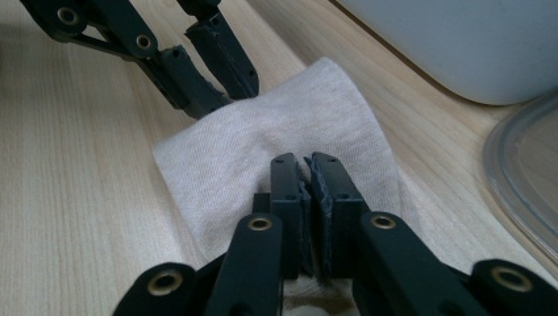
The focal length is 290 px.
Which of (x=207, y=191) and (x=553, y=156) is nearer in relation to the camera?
(x=207, y=191)

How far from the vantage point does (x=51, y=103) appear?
0.164 meters

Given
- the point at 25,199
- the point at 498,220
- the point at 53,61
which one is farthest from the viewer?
the point at 53,61

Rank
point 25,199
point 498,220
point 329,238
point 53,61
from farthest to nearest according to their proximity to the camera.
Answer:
point 53,61, point 25,199, point 498,220, point 329,238

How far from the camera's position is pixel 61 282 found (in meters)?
0.111

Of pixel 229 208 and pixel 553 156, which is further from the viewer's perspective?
pixel 553 156

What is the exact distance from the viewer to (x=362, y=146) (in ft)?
0.316

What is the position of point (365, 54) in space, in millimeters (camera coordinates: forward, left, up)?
(161, -49, 58)

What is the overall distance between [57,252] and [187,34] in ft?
0.359

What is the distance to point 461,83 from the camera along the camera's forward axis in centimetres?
12.8

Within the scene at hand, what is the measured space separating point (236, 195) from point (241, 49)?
0.258 ft

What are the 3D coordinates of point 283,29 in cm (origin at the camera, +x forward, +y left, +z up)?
(17.9, -0.3, 8.1)

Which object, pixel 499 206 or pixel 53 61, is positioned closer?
pixel 499 206

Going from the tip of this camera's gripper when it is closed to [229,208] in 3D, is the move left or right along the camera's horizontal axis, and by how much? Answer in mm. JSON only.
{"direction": "left", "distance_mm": 24}

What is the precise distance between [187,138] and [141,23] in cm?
4.7

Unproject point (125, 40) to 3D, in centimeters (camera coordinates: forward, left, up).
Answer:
(9.9, 5.3, 4.1)

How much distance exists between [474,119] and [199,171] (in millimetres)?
126

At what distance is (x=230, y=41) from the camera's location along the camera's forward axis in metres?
0.131

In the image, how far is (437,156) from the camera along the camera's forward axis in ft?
0.409

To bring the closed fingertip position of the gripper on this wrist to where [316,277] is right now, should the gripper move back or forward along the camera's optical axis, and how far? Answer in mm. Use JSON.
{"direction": "back", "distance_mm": 28}

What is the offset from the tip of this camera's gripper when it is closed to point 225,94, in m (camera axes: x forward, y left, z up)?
(0.042, 0.037, 0.041)

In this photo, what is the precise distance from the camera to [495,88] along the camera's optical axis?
12.0 centimetres

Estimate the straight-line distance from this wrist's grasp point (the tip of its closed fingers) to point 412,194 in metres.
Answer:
0.047

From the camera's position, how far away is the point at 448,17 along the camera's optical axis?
0.378ft

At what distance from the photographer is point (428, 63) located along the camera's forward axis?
0.138m

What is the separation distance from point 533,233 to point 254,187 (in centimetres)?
10.2
